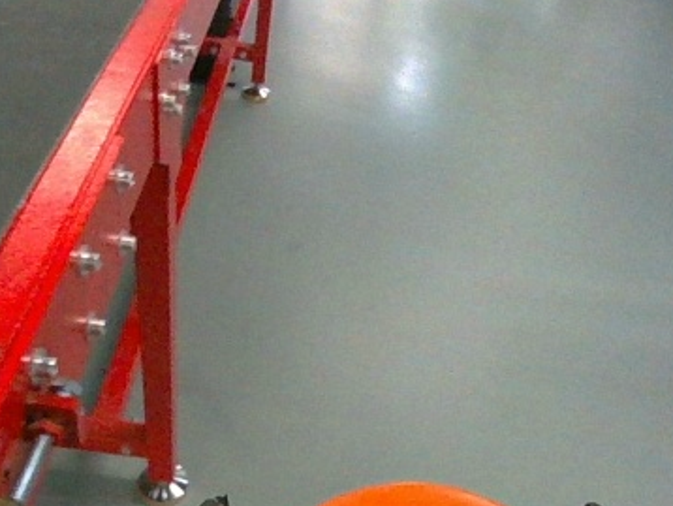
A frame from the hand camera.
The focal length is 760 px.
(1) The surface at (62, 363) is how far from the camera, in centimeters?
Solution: 40.7 cm
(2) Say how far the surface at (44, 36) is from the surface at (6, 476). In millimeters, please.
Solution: 399 mm
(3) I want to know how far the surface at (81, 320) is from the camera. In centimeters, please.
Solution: 43.3 cm
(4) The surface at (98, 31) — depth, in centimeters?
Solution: 64.1 cm
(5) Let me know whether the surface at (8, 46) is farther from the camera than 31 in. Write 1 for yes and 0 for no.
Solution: 0
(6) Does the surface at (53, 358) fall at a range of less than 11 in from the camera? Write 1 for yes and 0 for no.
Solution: 0
